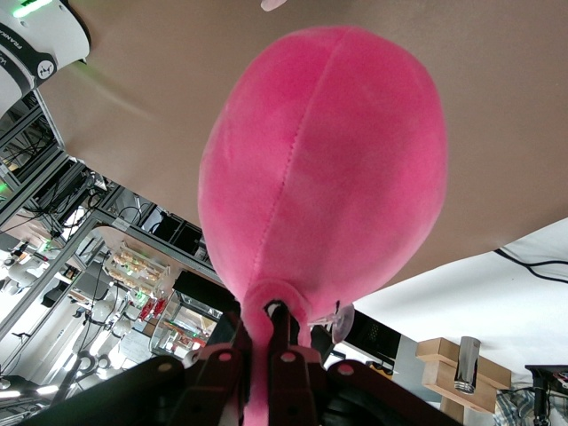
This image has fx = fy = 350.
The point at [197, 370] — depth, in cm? 11.8 centimeters
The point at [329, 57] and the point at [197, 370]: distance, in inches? 5.8 inches
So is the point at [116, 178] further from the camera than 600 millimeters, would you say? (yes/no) yes
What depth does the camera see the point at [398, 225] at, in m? 0.160 meters
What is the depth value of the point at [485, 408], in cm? 125.7 centimeters
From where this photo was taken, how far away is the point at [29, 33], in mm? 605 millimeters
